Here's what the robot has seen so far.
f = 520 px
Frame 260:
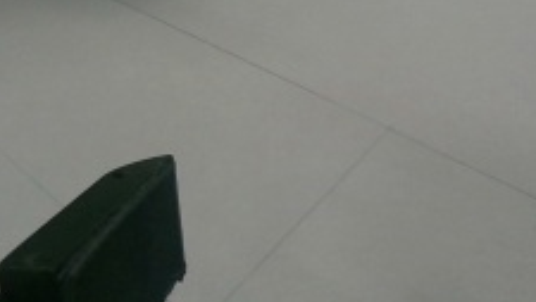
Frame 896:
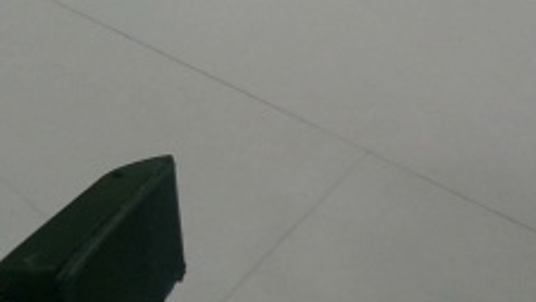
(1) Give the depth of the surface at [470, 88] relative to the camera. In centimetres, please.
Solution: 21.0cm
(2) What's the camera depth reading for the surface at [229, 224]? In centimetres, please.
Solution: 18.6cm
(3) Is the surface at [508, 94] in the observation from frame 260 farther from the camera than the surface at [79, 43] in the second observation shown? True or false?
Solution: false
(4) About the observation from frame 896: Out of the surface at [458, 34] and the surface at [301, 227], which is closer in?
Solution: the surface at [301, 227]
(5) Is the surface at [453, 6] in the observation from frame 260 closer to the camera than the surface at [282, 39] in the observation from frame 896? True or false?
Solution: true
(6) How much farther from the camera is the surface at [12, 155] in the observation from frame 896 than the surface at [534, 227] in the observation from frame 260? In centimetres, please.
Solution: 9.1cm
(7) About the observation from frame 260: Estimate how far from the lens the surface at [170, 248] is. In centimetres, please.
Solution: 9.1cm
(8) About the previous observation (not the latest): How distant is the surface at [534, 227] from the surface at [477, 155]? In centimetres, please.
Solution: 3.2cm
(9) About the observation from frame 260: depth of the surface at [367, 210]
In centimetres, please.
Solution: 16.4cm
